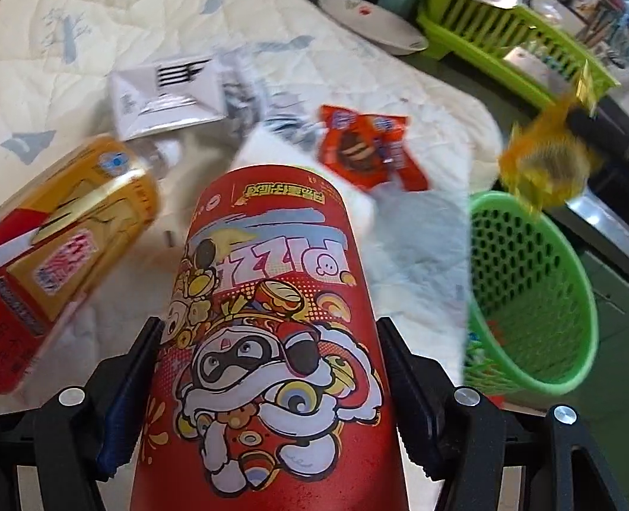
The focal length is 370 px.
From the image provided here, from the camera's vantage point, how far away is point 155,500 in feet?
0.200

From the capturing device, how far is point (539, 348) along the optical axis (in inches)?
18.06

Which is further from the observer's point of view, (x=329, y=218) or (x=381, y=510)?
(x=329, y=218)

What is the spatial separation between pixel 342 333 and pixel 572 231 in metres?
0.587

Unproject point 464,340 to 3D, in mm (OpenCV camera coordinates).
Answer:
(116, 66, 259)

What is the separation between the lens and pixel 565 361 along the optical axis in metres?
0.392

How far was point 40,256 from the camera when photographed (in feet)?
0.408

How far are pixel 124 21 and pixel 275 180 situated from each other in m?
0.322

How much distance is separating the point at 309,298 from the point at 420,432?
42 mm

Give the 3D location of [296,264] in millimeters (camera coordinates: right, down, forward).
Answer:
(-4, 2, 94)

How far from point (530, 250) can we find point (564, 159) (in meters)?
0.394

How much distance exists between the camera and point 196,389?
0.074m

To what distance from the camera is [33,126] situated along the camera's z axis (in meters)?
0.219

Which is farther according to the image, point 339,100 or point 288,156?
point 339,100

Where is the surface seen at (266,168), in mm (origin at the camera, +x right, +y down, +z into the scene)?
(-15, -28, 116)

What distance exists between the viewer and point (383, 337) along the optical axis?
101 millimetres

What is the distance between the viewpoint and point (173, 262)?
213mm

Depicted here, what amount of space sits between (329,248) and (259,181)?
0.104 feet

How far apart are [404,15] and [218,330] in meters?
0.691

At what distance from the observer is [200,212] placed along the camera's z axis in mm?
114

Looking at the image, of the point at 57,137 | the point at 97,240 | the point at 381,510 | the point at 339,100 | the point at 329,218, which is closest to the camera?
the point at 381,510

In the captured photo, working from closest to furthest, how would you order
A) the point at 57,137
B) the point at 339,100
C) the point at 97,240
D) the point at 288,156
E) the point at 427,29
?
1. the point at 97,240
2. the point at 288,156
3. the point at 57,137
4. the point at 339,100
5. the point at 427,29

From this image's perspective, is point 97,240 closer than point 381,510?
No
